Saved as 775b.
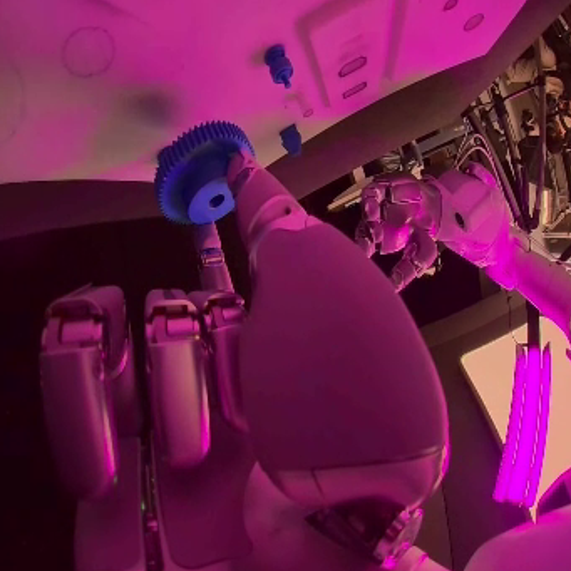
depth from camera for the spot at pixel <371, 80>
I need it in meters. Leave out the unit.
0.167
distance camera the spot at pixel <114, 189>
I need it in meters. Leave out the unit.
0.158
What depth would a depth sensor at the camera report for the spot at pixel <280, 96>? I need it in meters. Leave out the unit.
0.156
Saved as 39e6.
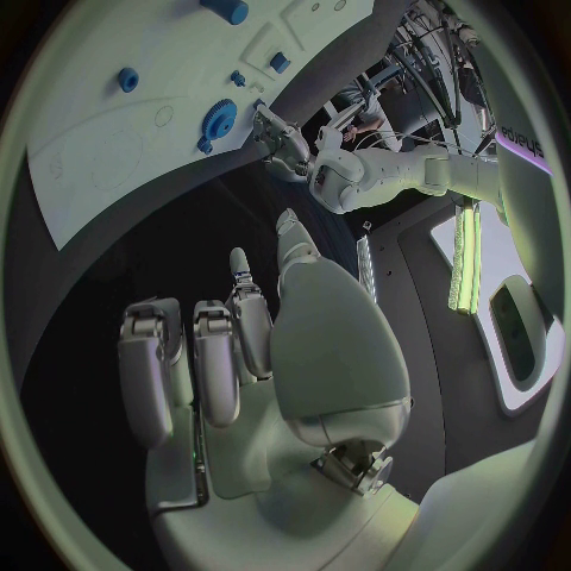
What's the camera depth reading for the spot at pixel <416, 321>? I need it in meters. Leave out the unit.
1.260
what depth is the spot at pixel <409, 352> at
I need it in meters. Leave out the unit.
1.168
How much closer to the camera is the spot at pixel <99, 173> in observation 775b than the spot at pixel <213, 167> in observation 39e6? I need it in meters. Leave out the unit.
0.203
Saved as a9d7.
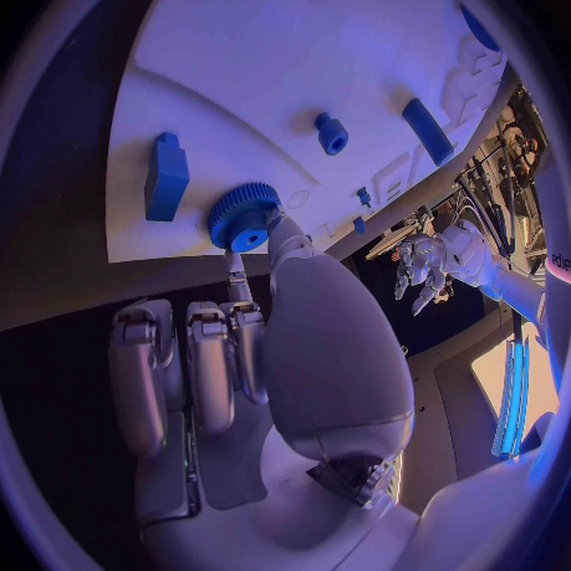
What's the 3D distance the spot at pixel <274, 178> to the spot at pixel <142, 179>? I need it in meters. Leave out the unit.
0.085
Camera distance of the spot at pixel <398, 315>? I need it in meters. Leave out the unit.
2.457
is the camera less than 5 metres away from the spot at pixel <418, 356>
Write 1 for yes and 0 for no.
1
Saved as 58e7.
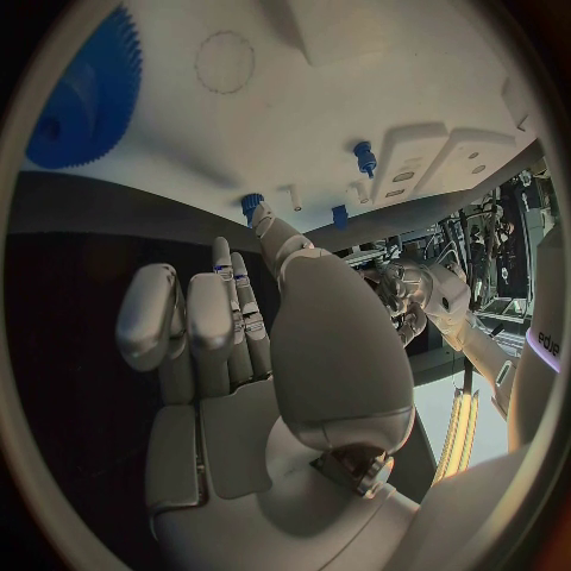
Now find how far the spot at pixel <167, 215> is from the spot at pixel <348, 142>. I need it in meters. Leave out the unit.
0.168
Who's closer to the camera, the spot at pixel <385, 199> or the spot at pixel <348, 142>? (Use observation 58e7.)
spot at pixel <348, 142>
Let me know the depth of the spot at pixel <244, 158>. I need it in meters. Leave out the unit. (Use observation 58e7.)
0.091
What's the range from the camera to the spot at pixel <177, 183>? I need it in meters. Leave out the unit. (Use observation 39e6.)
0.249
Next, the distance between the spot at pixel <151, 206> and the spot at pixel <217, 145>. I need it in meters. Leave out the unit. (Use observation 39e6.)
0.155
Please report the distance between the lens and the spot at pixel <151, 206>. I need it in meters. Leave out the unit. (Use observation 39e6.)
0.219
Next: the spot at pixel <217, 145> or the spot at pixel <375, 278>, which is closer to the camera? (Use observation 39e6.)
spot at pixel <217, 145>
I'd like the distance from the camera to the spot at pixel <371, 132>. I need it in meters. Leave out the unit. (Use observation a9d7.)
0.091
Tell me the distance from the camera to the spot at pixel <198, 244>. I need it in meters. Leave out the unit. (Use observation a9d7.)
0.135
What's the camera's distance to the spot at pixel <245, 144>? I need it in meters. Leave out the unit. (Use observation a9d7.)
0.076
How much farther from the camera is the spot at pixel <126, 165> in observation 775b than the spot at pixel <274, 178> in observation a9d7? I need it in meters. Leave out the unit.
0.023
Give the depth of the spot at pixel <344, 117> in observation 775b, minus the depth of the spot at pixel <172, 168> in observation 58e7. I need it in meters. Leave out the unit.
0.168
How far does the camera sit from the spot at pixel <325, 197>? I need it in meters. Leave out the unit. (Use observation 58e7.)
0.169
